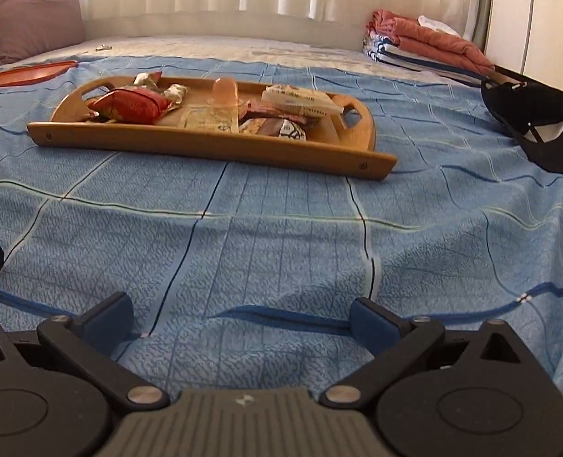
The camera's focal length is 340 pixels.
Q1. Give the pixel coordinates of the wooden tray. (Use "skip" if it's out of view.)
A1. (204, 144)

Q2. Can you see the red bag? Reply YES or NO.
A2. YES

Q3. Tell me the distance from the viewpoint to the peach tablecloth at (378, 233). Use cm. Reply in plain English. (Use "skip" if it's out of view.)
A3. skip

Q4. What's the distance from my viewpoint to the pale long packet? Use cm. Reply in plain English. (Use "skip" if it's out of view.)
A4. The range from the camera to the pale long packet is 36.4 centimeters.

